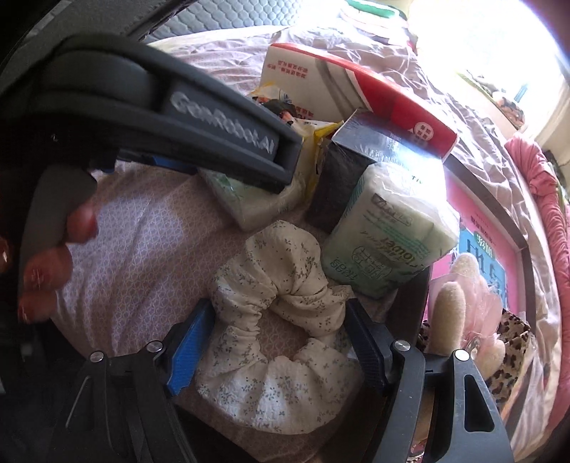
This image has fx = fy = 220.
1. So how far is pixel (168, 178) from pixel (172, 346), in centimetres? Round it.
Just about 12 cm.
2. From the camera's point of view, is pixel (258, 119) or pixel (168, 178) farther away?
The more distant is pixel (168, 178).
3. What's the length of the vector from pixel (189, 170) to pixel (350, 422), in centimetres? Round it.
It comes to 19 cm.
4. Can you estimate how far pixel (258, 119) is from pixel (250, 388), in centimetres? Round it.
Approximately 11 cm.
